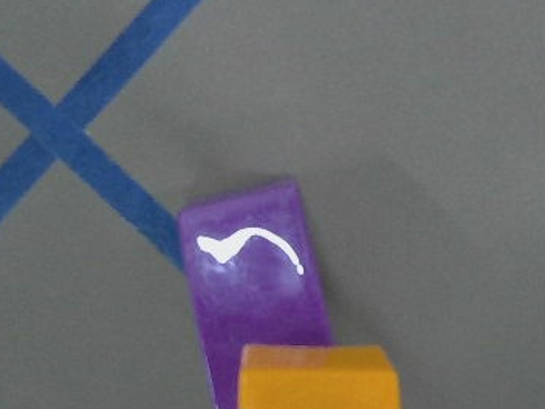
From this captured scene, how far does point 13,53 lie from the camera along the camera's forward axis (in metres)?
0.191

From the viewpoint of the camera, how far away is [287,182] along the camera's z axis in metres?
0.194

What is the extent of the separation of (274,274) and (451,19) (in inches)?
3.21

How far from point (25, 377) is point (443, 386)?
118mm

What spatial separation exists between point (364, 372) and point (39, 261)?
0.340 ft

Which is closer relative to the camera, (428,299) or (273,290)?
(273,290)

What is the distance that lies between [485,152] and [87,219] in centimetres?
11.0

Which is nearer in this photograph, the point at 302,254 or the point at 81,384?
the point at 302,254

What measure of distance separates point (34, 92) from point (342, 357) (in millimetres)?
110

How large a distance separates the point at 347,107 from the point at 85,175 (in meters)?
0.074

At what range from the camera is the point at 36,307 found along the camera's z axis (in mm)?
201

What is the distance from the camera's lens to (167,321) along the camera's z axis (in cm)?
20.0

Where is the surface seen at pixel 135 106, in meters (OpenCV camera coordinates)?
(-0.037, -0.027, 0.192)

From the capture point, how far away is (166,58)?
19.1 centimetres

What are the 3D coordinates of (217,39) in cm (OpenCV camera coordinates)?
(-1.5, -4.4, 19.0)

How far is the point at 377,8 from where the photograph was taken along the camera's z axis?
0.616 feet

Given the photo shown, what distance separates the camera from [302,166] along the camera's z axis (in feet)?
0.635

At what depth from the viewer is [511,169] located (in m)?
0.193

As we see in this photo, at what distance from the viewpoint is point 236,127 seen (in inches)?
7.59

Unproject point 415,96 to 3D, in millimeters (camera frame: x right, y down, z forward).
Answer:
(38, -29, 191)
